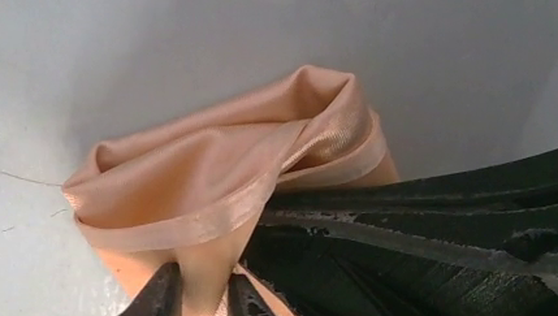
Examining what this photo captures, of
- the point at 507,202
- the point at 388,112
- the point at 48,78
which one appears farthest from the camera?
the point at 388,112

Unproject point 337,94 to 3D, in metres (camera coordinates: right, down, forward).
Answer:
(0.013, -0.015, 0.139)

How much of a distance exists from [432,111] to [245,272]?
68 millimetres

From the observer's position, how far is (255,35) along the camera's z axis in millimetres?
143

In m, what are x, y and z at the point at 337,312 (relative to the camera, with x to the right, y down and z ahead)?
(0.015, 0.040, 0.142)

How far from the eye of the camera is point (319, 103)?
145 millimetres

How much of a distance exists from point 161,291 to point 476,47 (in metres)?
0.10

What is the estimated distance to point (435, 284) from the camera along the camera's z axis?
0.12 meters

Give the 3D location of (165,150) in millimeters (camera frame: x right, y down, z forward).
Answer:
(-29, -2, 140)

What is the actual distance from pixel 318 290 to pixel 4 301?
0.10 metres

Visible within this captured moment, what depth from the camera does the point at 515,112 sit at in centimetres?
16.8

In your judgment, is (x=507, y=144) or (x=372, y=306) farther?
(x=507, y=144)

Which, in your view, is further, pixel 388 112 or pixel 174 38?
pixel 388 112

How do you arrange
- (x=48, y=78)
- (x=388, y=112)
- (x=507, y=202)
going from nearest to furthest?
(x=507, y=202)
(x=48, y=78)
(x=388, y=112)

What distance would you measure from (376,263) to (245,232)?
0.103 feet

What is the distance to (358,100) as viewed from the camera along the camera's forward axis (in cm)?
13.7

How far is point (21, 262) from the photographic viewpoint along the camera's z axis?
16.5cm

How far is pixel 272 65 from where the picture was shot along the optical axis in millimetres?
148

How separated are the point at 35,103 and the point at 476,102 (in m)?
0.12

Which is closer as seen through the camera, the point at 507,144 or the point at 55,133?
the point at 55,133

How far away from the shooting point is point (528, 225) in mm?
110

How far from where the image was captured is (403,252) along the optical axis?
0.409 ft

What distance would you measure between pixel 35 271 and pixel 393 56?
12.4cm
